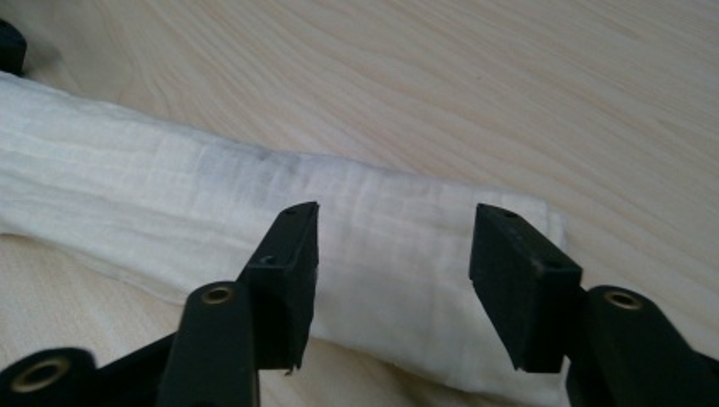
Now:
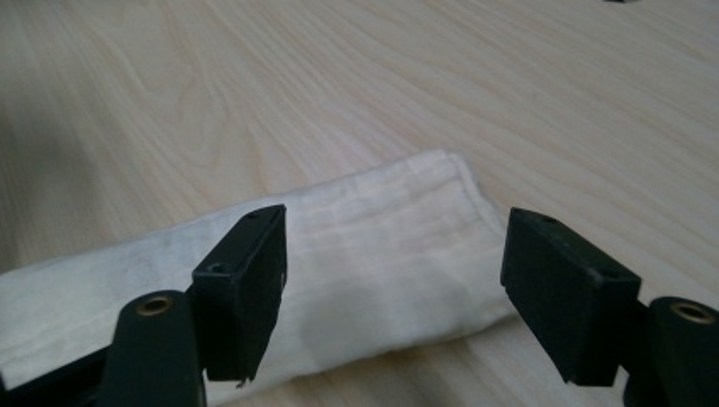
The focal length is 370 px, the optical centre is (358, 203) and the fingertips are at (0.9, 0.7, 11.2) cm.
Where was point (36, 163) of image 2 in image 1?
out of view
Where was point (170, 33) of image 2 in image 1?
[107, 32]
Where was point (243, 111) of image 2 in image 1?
[186, 108]
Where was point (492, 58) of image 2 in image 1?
[437, 44]
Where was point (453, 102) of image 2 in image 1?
[399, 89]
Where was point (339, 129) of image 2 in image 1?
[286, 121]
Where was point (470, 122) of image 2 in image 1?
[416, 108]
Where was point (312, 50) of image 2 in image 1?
[257, 43]
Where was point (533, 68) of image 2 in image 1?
[476, 52]
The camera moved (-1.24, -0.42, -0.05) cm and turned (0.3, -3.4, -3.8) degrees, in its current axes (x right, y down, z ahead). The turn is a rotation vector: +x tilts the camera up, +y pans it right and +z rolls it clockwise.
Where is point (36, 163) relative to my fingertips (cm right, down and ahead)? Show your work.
Same point in image 1: out of view, so can't triangulate
Estimated depth ≈ 17.6 cm
Right of the camera ≈ -15.5 cm
Down from the camera ≈ -1.9 cm
Offset = (right, down, depth) − fingertips = (-15.5, -1.9, 17.6) − (0.9, 0.7, 11.2) = (-16.4, -2.6, 6.4) cm
If I closed now, would that point be between the fingertips? no
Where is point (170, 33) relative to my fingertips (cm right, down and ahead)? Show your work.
Same point in image 1: (107, 32)
Lens distortion: small
Without the rotation = (107, 32) rotated by (-0.3, 3.4, 3.8) degrees = (150, 26)
Parallax in x = 150 − 170 = -20 px
Pixels from centre = 150 − 358 = -208 px
Depth = (focal length × move right − pixels from centre × move ahead) / parallax = (370 × (-1.24) − (-208) × (-0.05)) / (-20) = (-458.8 − 10.4) / (-20) = -469.2 / (-20) = 23.5 cm
Right of the camera ≈ -12.2 cm
Down from the camera ≈ -10.9 cm
Offset = (right, down, depth) − fingertips = (-12.2, -10.9, 23.5) − (0.9, 0.7, 11.2) = (-13.1, -11.6, 12.3) cm
If I closed now, would that point be between the fingertips? no
